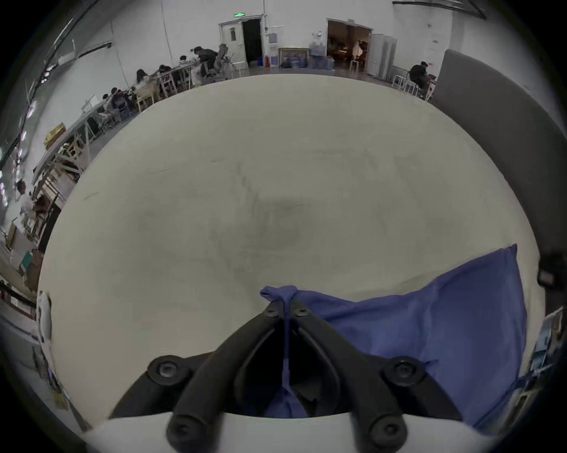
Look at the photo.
Kindly provide the distance between the surface at x=312, y=106 and the surface at x=270, y=90. (Unit: cm) Answer in JSON.
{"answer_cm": 22.8}
Estimate the true distance between the surface at x=372, y=91 and the surface at x=352, y=90. (Unit: cm) Answer in JSON.
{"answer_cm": 14.5}
Judge whether the surface at x=372, y=91 lies more than 100 cm away from the camera. Answer in JSON.
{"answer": false}
What's the z-distance of the surface at x=199, y=109 from the camera in cm? Answer in JSON.
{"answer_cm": 41.6}
